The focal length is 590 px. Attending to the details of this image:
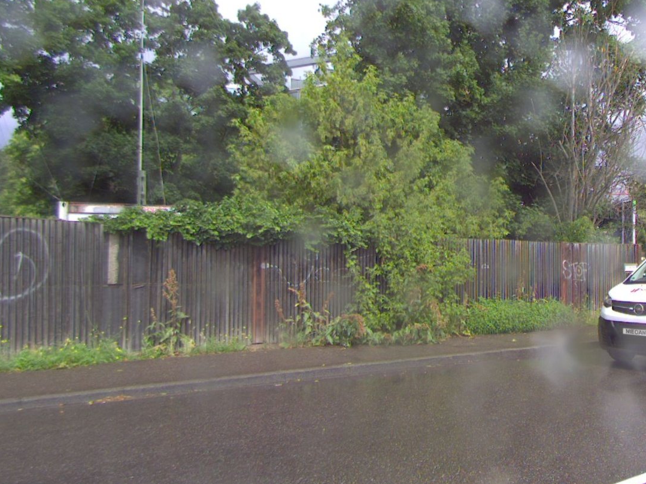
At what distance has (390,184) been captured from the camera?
1419 cm

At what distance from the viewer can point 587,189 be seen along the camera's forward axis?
15716mm

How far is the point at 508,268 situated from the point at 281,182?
6.41 m

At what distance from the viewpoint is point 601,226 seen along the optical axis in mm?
15768

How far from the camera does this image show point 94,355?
9220mm

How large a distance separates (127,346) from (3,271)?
194 centimetres

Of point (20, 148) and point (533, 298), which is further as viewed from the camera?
point (20, 148)

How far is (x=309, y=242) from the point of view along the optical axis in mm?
11333

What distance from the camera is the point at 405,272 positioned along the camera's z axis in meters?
11.4

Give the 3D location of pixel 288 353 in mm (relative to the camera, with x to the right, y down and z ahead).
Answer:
(-594, 1947, 10961)

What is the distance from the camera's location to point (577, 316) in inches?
542

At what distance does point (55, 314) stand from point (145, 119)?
21756 mm

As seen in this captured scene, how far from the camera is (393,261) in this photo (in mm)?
12107

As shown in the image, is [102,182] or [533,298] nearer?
[533,298]

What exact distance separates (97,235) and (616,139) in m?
14.3

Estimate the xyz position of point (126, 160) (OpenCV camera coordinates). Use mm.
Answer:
(-7679, -3140, 25321)

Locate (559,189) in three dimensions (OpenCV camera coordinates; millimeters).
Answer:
(7588, -1620, 18050)

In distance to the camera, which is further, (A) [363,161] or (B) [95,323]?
(A) [363,161]

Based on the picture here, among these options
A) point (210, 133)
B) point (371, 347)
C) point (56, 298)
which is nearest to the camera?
point (56, 298)

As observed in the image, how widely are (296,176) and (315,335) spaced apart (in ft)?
17.9

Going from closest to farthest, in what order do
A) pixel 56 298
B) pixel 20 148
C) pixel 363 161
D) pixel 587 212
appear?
pixel 56 298, pixel 363 161, pixel 587 212, pixel 20 148

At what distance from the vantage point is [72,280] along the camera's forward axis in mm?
9604

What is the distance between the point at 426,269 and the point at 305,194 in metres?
3.72
